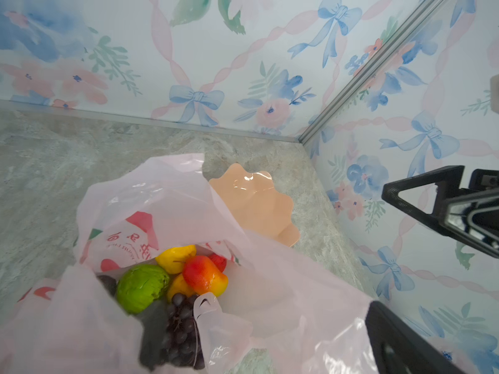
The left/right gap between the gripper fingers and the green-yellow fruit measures 0.179m left.
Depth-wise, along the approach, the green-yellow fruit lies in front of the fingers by 0.147m.
